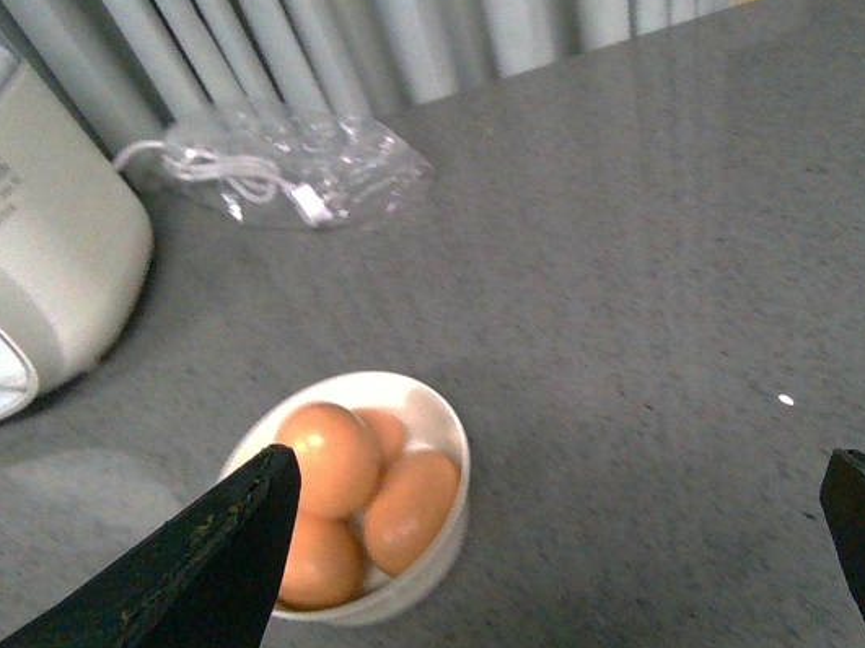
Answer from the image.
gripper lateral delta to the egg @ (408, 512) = left: 4.4 centimeters
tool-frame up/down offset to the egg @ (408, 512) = down: 13.4 centimeters
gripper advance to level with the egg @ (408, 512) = 11.8 centimeters
